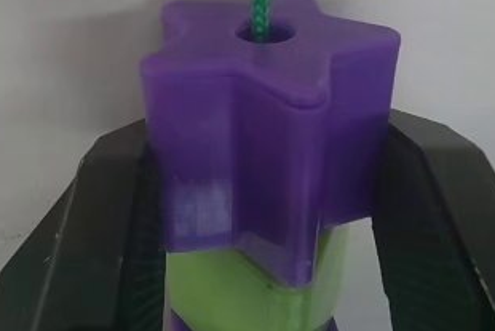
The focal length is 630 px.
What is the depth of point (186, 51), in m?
0.08
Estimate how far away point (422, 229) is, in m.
0.07
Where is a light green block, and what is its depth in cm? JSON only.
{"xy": [264, 328], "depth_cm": 9.8}
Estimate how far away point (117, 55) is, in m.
0.10
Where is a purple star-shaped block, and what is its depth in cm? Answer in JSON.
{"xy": [267, 131], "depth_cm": 7.7}
